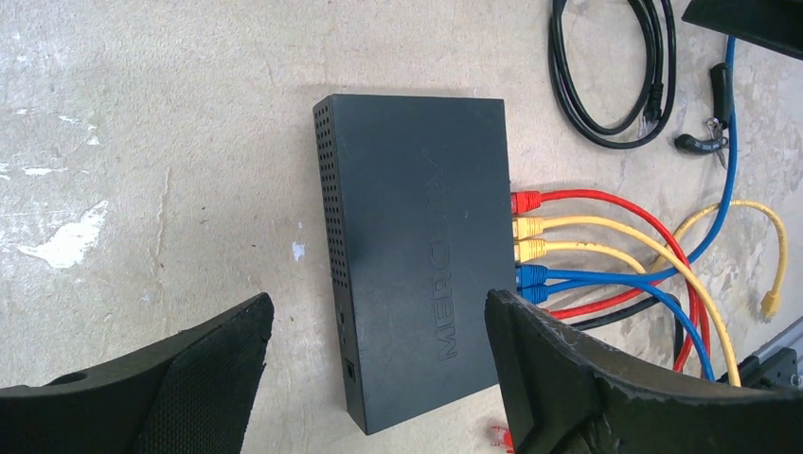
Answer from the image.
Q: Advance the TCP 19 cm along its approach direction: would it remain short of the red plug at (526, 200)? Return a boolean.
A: False
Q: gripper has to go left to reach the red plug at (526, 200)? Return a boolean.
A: False
